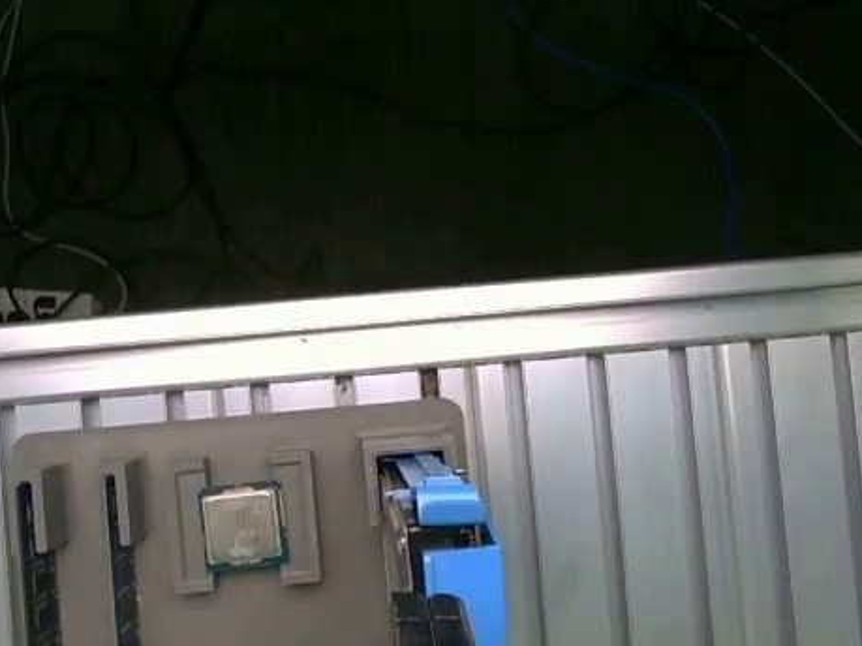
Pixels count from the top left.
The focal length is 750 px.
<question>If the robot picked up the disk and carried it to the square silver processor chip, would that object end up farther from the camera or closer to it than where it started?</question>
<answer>farther</answer>
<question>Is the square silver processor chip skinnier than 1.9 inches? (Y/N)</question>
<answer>Y</answer>
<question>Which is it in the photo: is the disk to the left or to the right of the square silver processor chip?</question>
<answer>right</answer>
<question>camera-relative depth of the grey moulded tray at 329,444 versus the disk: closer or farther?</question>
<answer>farther</answer>
